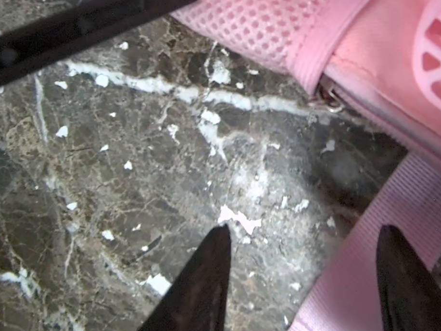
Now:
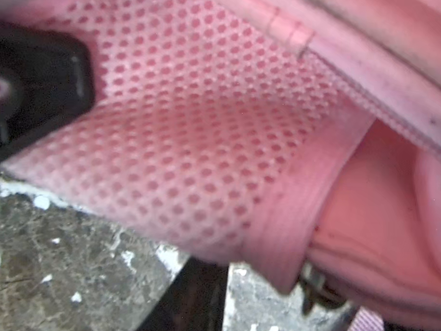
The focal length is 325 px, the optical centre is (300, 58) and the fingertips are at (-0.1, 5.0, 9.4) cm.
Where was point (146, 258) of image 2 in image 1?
[189, 131]
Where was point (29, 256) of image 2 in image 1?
[90, 128]
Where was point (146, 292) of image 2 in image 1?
[188, 162]
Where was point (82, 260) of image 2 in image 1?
[134, 132]
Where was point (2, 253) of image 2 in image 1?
[69, 125]
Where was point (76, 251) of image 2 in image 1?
[129, 124]
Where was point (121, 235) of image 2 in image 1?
[168, 110]
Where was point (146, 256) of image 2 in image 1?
[189, 129]
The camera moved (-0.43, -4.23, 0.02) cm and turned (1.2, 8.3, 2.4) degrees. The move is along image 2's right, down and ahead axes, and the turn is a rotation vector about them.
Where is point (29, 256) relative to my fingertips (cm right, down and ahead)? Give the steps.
In image 1: (90, 128)
Lens distortion: small
Corrected for the turn = (90, 128) rotated by (-1.2, -8.3, -2.4) degrees = (18, 155)
Shift in y = 155 - 256 = -101 px
Pixels from centre = 155 - 58 = 97 px
Depth = (focal length · move down - pixels from centre · move ahead) / shift = (325 · (-4.23) - 97 · 0.02) / (-101) = (-1374.75 - 1.94) / (-101) = -1376.69 / (-101) = 13.6 cm
Right of the camera ≈ -11.5 cm
Down from the camera ≈ 7.8 cm
From the fingertips = (right, down, depth) - fingertips = (-11.5, 7.8, 13.6) - (-0.1, 5.0, 9.4) = (-11.4, 2.8, 4.2) cm
Would closing now pinch that exact spot? no
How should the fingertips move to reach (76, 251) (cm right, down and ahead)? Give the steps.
In image 1: (129, 124)
Lens distortion: small
Corrected for the turn = (129, 124) rotated by (-1.2, -8.3, -2.4) degrees = (66, 147)
Shift in y = 147 - 251 = -104 px
Pixels from centre = 147 - 58 = 89 px
Depth = (focal length · move down - pixels from centre · move ahead) / shift = (325 · (-4.23) - 89 · 0.02) / (-104) = (-1374.75 - 1.78) / (-104) = -1376.53 / (-104) = 13.2 cm
Right of the camera ≈ -9.2 cm
Down from the camera ≈ 7.4 cm
From the fingertips = (right, down, depth) - fingertips = (-9.2, 7.4, 13.2) - (-0.1, 5.0, 9.4) = (-9.1, 2.4, 3.8) cm
Would closing now pinch that exact spot? no
